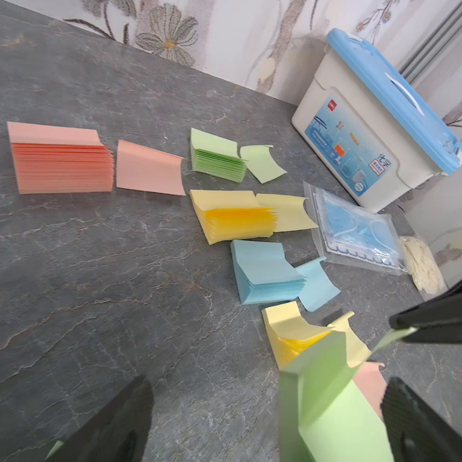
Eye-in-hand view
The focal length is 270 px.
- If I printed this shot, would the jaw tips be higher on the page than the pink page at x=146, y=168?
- No.
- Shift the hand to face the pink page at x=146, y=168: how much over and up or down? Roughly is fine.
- Slide 142mm to the left and 12mm up.
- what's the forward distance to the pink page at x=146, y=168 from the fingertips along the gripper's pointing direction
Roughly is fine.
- The pink page at x=146, y=168: 267mm.
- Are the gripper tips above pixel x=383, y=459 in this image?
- Yes.
